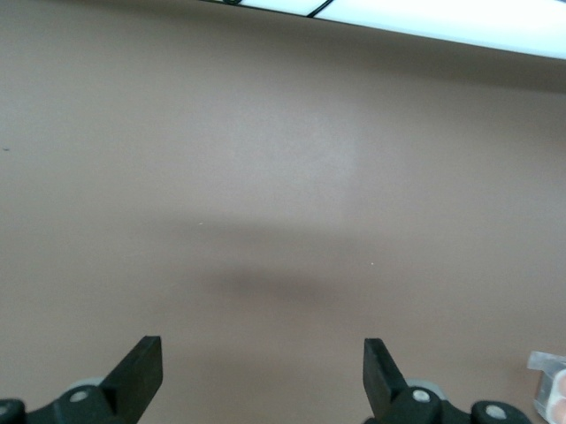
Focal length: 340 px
[request] what is distance between the surface at <303, 296> and the box near <548, 397>
[reply] about 422 mm
[request] what is distance between the surface at <376, 208> and the surface at <322, 107>
[reply] about 175 mm
[request] what is distance between the surface at <329, 90> and the surface at <57, 13>
[reply] about 414 mm
[request] what is distance between the surface at <445, 78> and the surface at <493, 359>
[reply] about 459 mm
